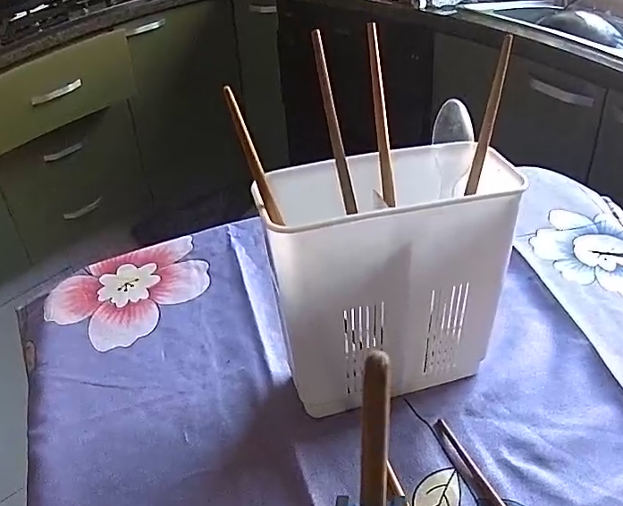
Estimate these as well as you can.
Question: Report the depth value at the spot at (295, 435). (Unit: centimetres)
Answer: 35.2 cm

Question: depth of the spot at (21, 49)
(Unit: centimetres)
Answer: 135.1 cm

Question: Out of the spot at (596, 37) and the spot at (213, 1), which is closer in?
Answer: the spot at (596, 37)

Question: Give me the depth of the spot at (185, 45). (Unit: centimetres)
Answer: 167.1 cm

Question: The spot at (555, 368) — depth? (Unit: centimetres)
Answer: 37.9 cm

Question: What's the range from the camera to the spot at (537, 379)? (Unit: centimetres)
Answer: 37.3 cm

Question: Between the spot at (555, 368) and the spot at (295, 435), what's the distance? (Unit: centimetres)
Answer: 20.1 cm

